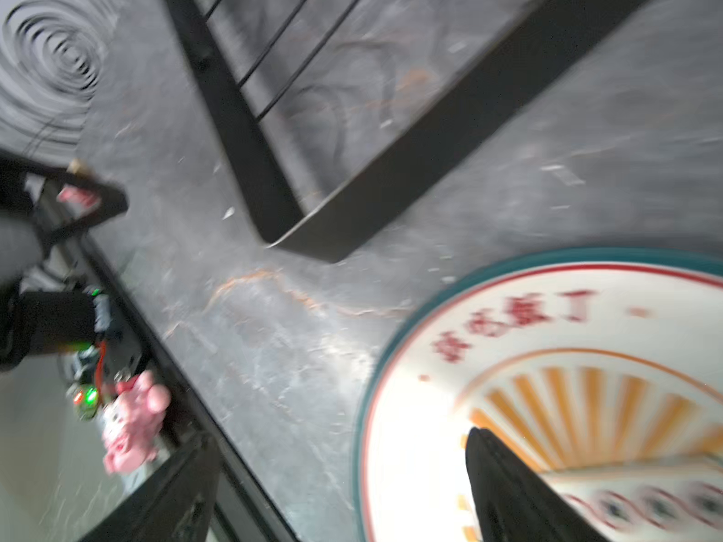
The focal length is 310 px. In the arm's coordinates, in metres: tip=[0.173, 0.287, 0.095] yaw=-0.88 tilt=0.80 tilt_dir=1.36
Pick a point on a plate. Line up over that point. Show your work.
Plate: pixel (615, 356)
Where the gripper would land: (417, 393)
Error right in the image ≈ 0.080 m
Error up in the image ≈ 0.022 m
Image right, in the arm's axes = (cos(yaw), sin(yaw)) = (cos(-0.88), sin(-0.88)) = (0.637, -0.771)
Image up, in the arm's axes = (-sin(yaw), cos(yaw)) = (0.771, 0.637)
Move = error right * image right + error up * image up = 0.080 * (0.637, -0.771) + 0.022 * (0.771, 0.637) = (0.068, -0.048) m
Target = tip + move = (0.173, 0.287) + (0.068, -0.048) = (0.241, 0.239) m
Distance to move = sqrt(0.068^2 + (-0.048)^2) = 0.083 m
Lined up to begin with (within 0.02 m)? 0.083 >= 0.02, so no
